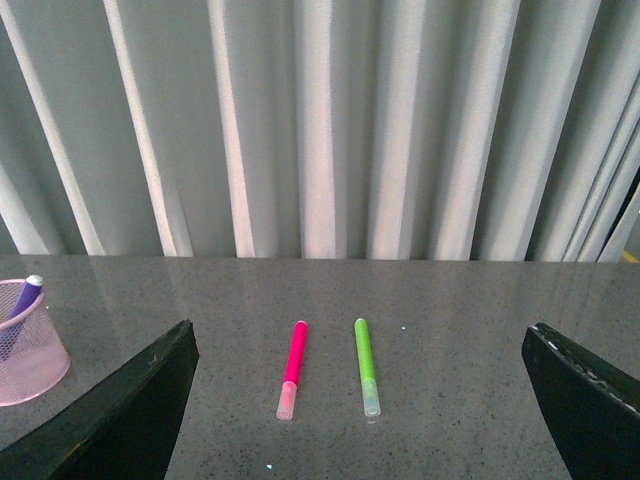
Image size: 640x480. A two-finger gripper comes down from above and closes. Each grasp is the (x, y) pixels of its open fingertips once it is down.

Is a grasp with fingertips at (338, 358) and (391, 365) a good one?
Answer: Yes

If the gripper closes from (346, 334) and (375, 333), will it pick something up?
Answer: No

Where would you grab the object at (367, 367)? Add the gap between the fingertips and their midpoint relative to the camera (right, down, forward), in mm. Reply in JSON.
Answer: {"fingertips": [[348, 364], [381, 364]], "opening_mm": 36, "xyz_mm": [50, 135, 449]}

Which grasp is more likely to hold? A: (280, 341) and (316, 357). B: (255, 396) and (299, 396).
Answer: A

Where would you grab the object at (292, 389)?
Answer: [[278, 366], [310, 368]]

